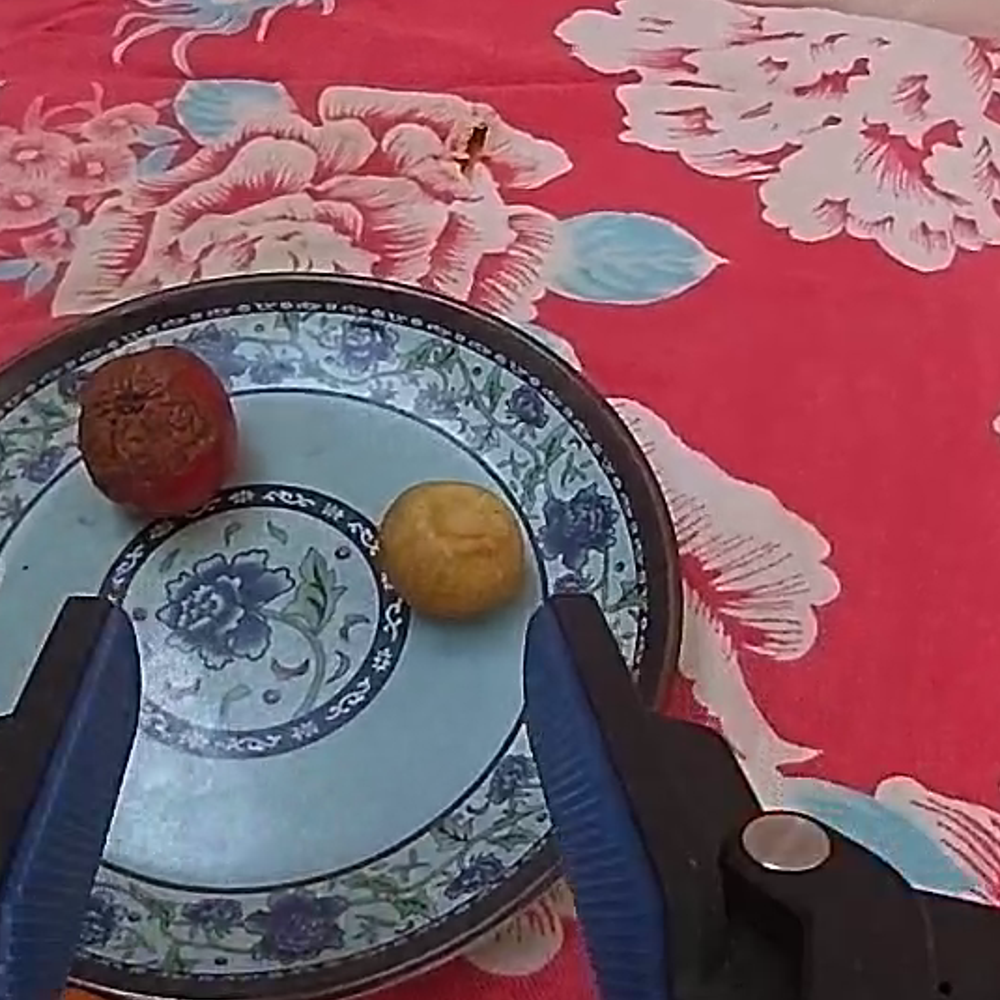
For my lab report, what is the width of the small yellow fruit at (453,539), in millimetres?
About 23 mm, judging by the image.
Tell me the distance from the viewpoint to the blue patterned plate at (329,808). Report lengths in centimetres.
17 cm from the camera.
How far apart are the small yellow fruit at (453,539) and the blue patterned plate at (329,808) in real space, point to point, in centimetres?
5 cm
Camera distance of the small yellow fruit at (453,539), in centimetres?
I'd estimate 18 cm.
